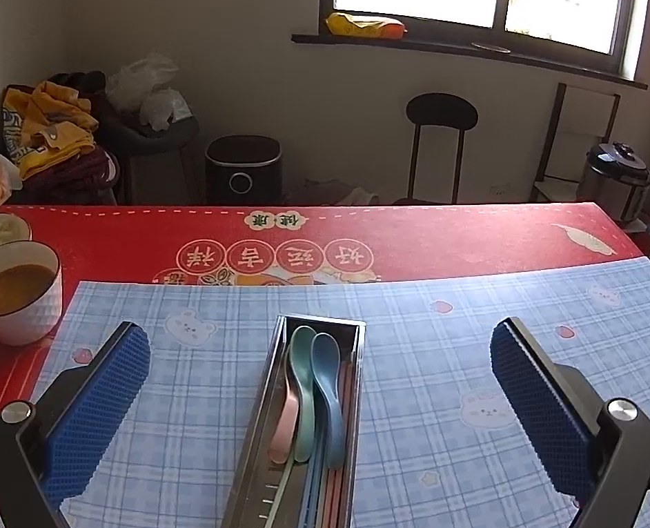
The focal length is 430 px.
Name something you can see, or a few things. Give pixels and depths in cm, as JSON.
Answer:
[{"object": "blue checked mat", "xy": [459, 467], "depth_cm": 37.0}, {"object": "red tablecloth", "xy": [459, 236], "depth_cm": 69.5}, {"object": "chair", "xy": [442, 111], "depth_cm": 130.3}, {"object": "pink spoon", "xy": [284, 429], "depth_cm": 37.8}, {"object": "green spoon", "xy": [301, 384], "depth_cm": 41.4}, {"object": "narrow metal utensil tray", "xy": [245, 495], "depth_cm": 33.0}]

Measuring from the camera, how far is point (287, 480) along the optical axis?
0.352 meters

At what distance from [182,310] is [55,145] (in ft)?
1.864

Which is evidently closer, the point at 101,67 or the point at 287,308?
the point at 287,308

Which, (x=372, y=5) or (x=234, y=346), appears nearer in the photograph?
(x=234, y=346)

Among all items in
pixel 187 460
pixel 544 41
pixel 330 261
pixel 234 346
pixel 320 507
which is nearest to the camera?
pixel 320 507

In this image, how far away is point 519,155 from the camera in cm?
153.4

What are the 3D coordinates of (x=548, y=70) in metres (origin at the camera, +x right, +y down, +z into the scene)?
(0.863, -0.701, 1.329)

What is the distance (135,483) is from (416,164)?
1.348 m

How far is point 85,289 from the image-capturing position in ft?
1.716

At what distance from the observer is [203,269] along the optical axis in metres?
0.585

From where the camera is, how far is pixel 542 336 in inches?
20.20

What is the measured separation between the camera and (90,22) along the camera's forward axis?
1.045m

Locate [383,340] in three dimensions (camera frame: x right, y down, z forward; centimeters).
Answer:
(7.1, 9.3, 50.4)

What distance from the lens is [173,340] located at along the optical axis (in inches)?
18.80

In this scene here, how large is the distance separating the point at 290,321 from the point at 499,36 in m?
1.459

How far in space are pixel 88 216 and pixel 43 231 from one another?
0.090 m

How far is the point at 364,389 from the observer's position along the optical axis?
1.466ft
